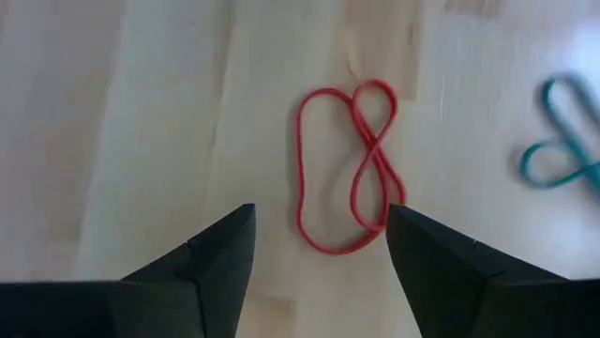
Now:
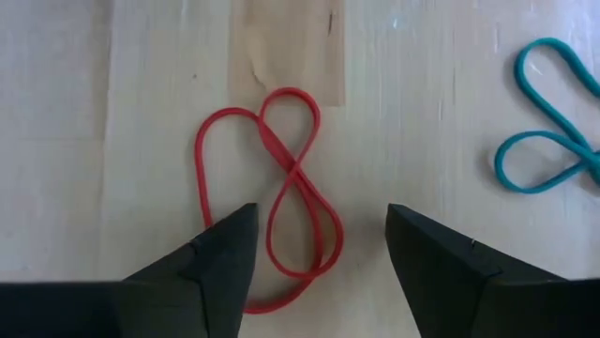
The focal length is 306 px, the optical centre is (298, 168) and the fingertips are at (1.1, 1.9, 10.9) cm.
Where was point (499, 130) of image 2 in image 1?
[526, 138]
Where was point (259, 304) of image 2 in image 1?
[337, 247]
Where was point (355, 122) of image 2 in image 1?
[422, 115]
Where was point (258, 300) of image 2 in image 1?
[337, 244]
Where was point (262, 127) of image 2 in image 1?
[352, 108]
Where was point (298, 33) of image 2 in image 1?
[386, 39]
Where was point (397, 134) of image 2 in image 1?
[451, 130]
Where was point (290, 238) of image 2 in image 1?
[366, 198]
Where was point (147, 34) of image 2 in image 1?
[267, 20]
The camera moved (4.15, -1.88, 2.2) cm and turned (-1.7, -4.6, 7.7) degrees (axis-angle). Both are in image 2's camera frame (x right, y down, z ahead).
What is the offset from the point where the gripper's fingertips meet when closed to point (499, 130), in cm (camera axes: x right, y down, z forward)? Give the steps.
Same point in image 1: (526, 138)
Lens distortion: small
With the camera's turn undone = (526, 138) rotated by (1.7, 4.6, -7.7) degrees = (561, 92)
Shift in x = 561 - 499 = 62 px
Pixels from centre = 561 - 298 = 263 px
Depth = (focal length × move right - pixels from centre × move ahead) / shift = (306 × 4.15 - 263 × 2.2) / 62 = (1269.9 - 578.6) / 62 = 691.3 / 62 = 11.1 cm
Right of the camera = (x - centre x) × depth / focal length = (499 - 298) × 11.1 / 306 = 7.3 cm
Down from the camera = (y - centre y) × depth / focal length = (130 - 168) × 11.1 / 306 = -1.4 cm
Offset = (right, down, depth) - fingertips = (7.3, -1.4, 11.1) - (1.1, 1.9, 10.9) = (6.2, -3.3, 0.2) cm
Between the fingers? no
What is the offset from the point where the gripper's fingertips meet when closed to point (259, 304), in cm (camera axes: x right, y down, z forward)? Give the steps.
Same point in image 1: (337, 247)
Lens distortion: small
With the camera's turn undone = (337, 247) rotated by (1.7, 4.6, -7.7) degrees = (372, 231)
Shift in x = 372 - 259 = 113 px
Pixels from centre = 372 - 298 = 74 px
Depth = (focal length × move right - pixels from centre × move ahead) / shift = (306 × 4.15 - 74 × 2.2) / 113 = (1269.9 - 162.8) / 113 = 1107.1 / 113 = 9.8 cm
Right of the camera = (x - centre x) × depth / focal length = (259 - 298) × 9.8 / 306 = -1.2 cm
Down from the camera = (y - centre y) × depth / focal length = (304 - 168) × 9.8 / 306 = 4.4 cm
Offset = (right, down, depth) - fingertips = (-1.2, 4.4, 9.8) - (1.1, 1.9, 10.9) = (-2.3, 2.5, -1.1) cm
Between the fingers? no
